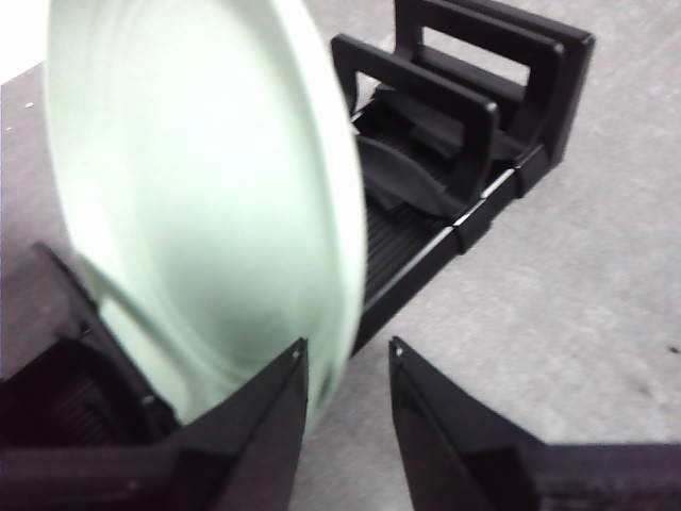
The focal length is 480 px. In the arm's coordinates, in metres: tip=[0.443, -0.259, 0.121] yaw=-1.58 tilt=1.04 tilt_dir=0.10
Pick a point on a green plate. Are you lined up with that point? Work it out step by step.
Green plate: at (203, 203)
Where the gripper would land if lowered vertically: (350, 357)
Gap right in the image ≈ -0.060 m
Gap up in the image ≈ 0.076 m
Image right, in the arm's axes = (cos(yaw), sin(yaw)) = (cos(-1.58), sin(-1.58)) = (-0.009, -1.000)
Image up, in the arm's axes = (-sin(yaw), cos(yaw)) = (1.000, -0.009)
Move = gap right × image right + gap up × image up = -0.060 × (-0.009, -1.000) + 0.076 × (1.000, -0.009) = (0.077, 0.059) m
Goal = tip + move = (0.443, -0.259) + (0.077, 0.059) = (0.520, -0.200) m
Distance to move = √(0.077² + 0.059²) = 0.097 m
Lined up (within 0.02 m)? 0.097 ≥ 0.02, so no
